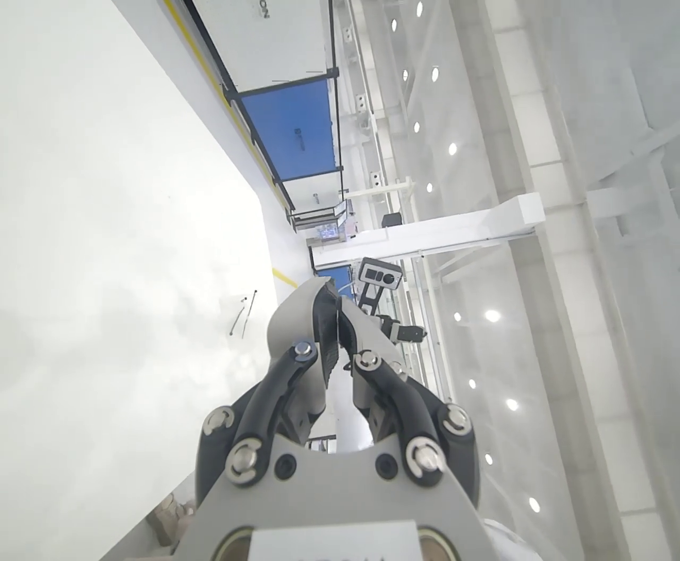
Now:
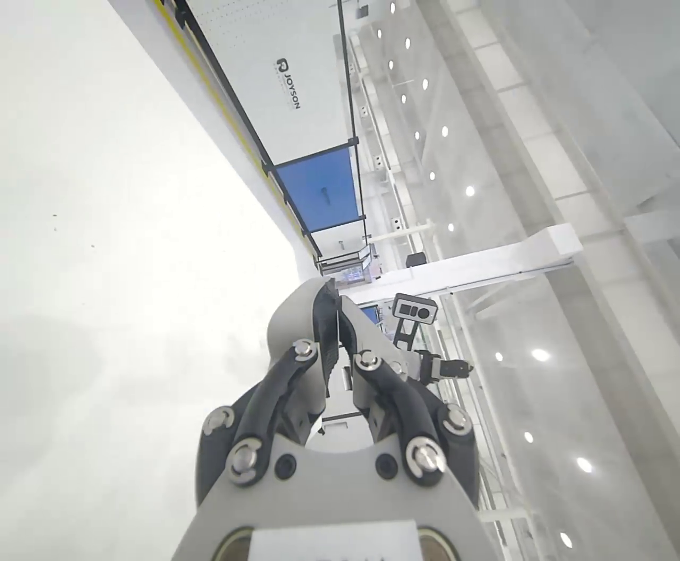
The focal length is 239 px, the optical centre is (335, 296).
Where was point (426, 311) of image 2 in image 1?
[391, 277]
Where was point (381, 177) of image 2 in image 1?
[363, 122]
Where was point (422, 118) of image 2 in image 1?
[412, 53]
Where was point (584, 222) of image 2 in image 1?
[551, 192]
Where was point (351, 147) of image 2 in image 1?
[330, 80]
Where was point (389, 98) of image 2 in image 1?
[377, 22]
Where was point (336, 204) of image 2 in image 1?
[311, 150]
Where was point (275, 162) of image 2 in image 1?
[239, 89]
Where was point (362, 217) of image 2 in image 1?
[339, 168]
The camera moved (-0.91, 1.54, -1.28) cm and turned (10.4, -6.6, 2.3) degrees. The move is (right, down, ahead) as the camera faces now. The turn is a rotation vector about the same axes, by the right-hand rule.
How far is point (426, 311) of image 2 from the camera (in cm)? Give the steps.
In image 1: (391, 277)
Lens distortion: small
With the camera's turn undone = (391, 277) rotated by (-10.4, 6.6, -2.3) degrees = (421, 318)
Shift in y = 318 - 311 = 7 px, too small to triangulate
Depth ≈ 39.0 cm
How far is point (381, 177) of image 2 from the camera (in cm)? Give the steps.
In image 1: (363, 122)
Lens distortion: small
With the camera's turn undone = (363, 122) rotated by (-10.4, 6.6, -2.3) degrees = (381, 178)
Shift in y = 178 - 177 = 1 px, too small to triangulate
Depth ≈ 539.3 cm
